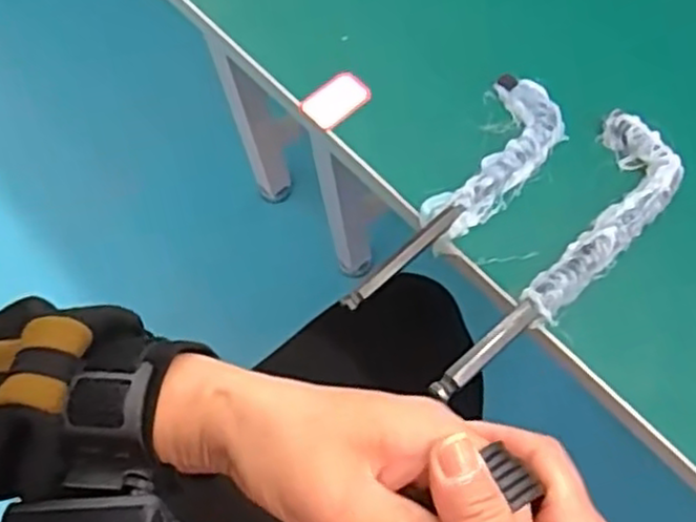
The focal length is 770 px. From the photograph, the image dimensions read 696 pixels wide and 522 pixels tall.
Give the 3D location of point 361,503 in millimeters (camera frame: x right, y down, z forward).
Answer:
(5, 83, 262)

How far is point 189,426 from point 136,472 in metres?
0.029

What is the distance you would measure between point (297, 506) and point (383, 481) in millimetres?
32

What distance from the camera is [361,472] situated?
0.875ft

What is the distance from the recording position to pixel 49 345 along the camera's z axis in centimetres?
29.5

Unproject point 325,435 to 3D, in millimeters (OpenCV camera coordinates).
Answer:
(-8, 62, 271)

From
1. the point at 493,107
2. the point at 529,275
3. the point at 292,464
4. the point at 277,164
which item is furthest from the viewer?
the point at 277,164

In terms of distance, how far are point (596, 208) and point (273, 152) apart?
86.3cm

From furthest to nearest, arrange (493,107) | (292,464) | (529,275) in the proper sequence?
(493,107) > (529,275) > (292,464)

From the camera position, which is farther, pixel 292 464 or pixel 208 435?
pixel 208 435

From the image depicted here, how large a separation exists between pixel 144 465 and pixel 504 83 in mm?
269

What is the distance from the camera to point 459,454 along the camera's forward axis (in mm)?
261

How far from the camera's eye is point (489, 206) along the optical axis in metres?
0.391

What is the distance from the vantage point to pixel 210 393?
29.6cm

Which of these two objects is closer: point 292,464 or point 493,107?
point 292,464

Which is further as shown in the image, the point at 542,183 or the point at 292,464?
the point at 542,183

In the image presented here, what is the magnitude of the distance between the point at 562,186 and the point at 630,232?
0.044 meters

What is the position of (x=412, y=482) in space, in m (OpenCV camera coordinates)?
(0.023, 0.081, 0.277)

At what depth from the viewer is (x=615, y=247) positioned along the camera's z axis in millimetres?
371

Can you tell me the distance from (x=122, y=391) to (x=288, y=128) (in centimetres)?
92.1

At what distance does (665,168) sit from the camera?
0.381 meters

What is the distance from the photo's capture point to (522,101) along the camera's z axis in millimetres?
411

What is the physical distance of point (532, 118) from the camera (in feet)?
1.330
